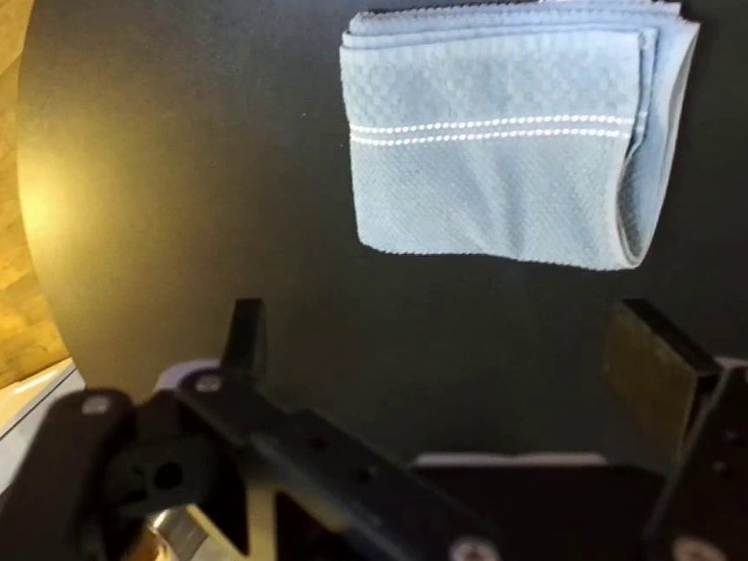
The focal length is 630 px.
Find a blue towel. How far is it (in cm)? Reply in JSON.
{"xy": [513, 100], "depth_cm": 41.7}
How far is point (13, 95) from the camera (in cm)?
165.2
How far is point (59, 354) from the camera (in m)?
2.14
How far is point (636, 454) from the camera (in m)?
0.56
